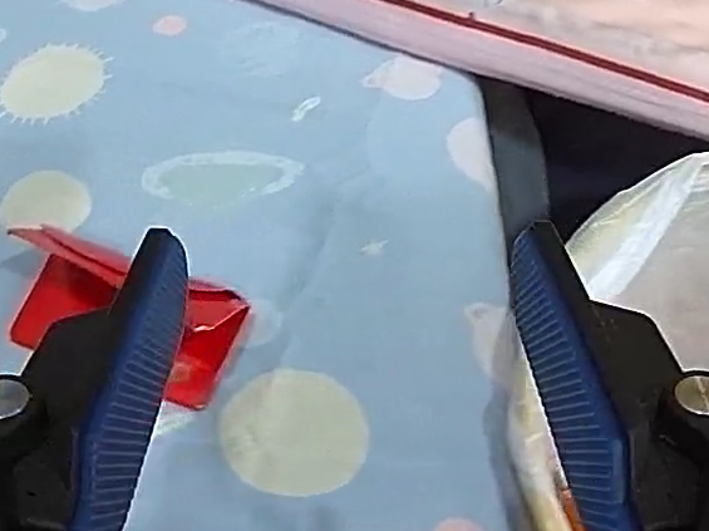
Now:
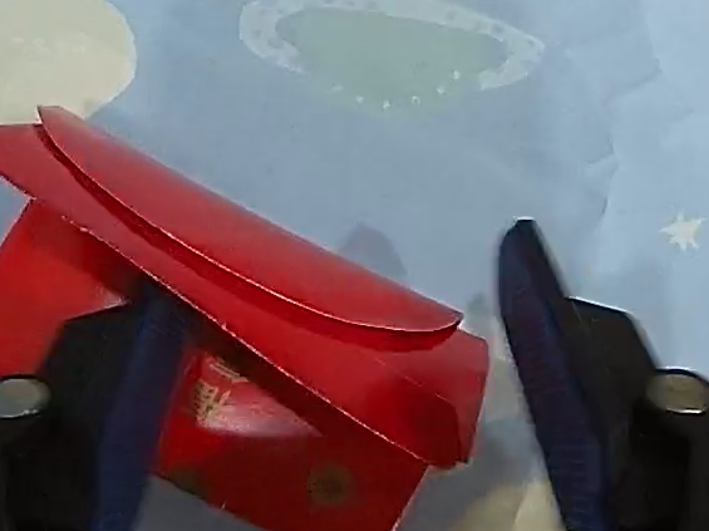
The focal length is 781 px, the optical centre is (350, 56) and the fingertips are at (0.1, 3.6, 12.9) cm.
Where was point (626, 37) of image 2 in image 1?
[352, 152]
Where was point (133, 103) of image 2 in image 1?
[90, 223]
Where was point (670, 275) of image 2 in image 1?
[361, 271]
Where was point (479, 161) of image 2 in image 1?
[259, 228]
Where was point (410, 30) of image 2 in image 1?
[229, 170]
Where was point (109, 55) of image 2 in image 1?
[77, 203]
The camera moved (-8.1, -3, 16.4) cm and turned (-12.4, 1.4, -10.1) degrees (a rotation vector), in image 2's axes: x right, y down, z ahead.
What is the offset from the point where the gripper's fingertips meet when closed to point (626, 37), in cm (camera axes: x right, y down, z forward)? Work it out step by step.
In image 1: (352, 152)
Lens distortion: small
Corrected for the turn = (352, 152) rotated by (12.4, -1.4, 10.1) degrees = (331, -20)
Disparity in x = 331 - 626 = -295 px
Pixels from centre = 331 - 350 = -19 px
Depth = (focal length * move right - pixels from centre * move ahead) / disparity = (781 * (-8.1) - (-19) * 16.4) / (-295) = (-6326.1 - (-311.6)) / (-295) = -6014.5 / (-295) = 20.4 cm
Right of the camera: about 7.6 cm
Down from the camera: about -0.5 cm
From the fingertips = (right, down, depth) - fingertips = (7.6, -0.5, 20.4) - (0.1, 3.6, 12.9) = (7.5, -4.1, 7.5) cm
Between the fingers? no
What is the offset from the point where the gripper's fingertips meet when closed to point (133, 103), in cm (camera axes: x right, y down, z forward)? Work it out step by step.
In image 1: (90, 223)
Lens distortion: too large to triangulate
Depth by eye: about 17.1 cm
Right of the camera: about -4.9 cm
Down from the camera: about 1.1 cm
From the fingertips = (right, down, depth) - fingertips = (-4.9, 1.1, 17.1) - (0.1, 3.6, 12.9) = (-5.0, -2.5, 4.2) cm
Between the fingers? no
